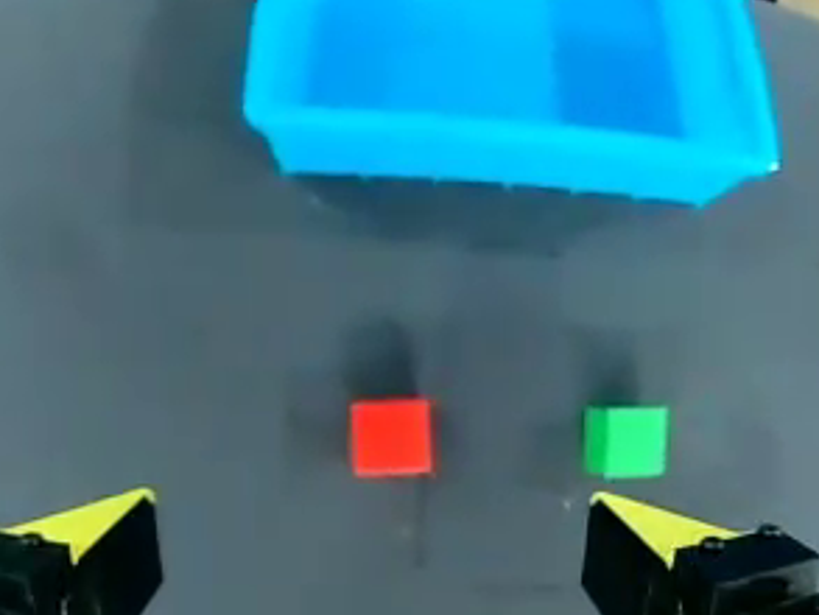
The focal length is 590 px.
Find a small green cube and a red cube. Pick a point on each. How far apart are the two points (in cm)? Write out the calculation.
Small green cube: pixel (621, 437), depth ≈ 23.2 cm
Red cube: pixel (392, 431), depth ≈ 23.3 cm
Difference in the image plane ≈ 9.9 cm
Depth difference = 23.3 - 23.2 = 0.1 cm
Total distance = √(difference in the image plane² + depth difference²) = √(9.9² + 0.1²) = 9.9 cm
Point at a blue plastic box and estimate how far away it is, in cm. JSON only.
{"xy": [479, 18], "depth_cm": 29.6}
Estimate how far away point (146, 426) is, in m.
0.258
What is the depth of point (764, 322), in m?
0.269
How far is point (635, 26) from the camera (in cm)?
29.6
